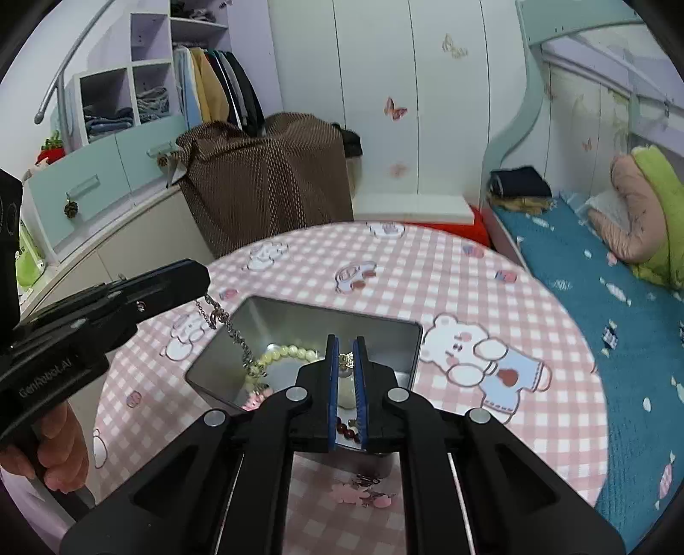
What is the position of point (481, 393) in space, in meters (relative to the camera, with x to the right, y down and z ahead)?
(0.115, 0.095, 0.181)

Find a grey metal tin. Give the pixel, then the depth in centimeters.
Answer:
(299, 320), 20.9 centimeters

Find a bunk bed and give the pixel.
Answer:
[577, 265]

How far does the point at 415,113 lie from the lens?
1146 millimetres

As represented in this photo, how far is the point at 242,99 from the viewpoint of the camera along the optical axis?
1.038 meters

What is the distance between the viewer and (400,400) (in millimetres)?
75

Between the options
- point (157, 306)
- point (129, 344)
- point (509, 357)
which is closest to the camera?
point (157, 306)

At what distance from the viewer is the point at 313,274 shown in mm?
344

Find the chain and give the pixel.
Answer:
(227,327)

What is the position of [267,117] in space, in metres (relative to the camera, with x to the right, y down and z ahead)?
(-0.411, -0.890, 1.223)

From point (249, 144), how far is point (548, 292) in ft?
2.777

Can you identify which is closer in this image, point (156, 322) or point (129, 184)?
point (156, 322)

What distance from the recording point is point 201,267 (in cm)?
11.8

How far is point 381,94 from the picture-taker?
44.16 inches

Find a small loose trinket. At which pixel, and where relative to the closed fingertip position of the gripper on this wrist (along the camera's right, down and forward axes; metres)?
[368,485], offset (0.016, 0.101, 0.005)

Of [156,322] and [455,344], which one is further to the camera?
[156,322]

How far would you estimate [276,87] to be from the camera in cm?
113.1

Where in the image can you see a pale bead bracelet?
(291, 352)

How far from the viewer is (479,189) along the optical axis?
1300 mm

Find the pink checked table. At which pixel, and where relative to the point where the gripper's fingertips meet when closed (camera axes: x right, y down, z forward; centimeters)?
(462, 282), offset (14.4, -3.1, 16.6)

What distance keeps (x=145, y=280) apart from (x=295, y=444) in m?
0.092

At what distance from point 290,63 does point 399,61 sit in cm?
59.1

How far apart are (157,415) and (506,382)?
326 millimetres
